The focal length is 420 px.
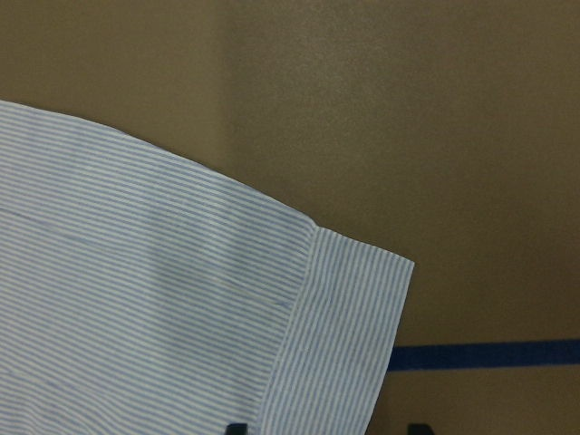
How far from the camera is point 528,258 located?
172 mm

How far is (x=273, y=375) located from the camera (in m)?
0.173

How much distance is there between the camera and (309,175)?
18.5cm

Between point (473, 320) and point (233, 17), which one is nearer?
point (473, 320)

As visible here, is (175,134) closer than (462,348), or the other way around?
(462,348)

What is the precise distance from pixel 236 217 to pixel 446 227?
0.090 meters

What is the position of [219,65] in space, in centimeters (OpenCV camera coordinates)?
(-3.3, -7.0, 19.4)

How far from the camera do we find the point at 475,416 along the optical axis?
6.65 inches

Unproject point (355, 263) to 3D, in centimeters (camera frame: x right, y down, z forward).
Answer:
(2.7, 2.0, 17.7)

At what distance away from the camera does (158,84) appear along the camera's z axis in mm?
196

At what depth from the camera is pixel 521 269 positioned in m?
0.172

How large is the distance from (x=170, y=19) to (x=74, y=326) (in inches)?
5.85

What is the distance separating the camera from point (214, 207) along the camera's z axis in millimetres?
186

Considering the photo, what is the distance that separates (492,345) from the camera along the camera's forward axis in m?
0.171

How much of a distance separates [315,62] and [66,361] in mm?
174

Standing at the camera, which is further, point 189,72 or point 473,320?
point 189,72

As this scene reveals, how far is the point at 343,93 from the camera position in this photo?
0.612 feet

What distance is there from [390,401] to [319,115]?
12.6 cm

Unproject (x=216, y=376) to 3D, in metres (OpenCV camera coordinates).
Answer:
(-0.032, 0.068, 0.177)

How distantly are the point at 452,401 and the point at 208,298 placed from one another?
109 millimetres

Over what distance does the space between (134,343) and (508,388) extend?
15.7cm
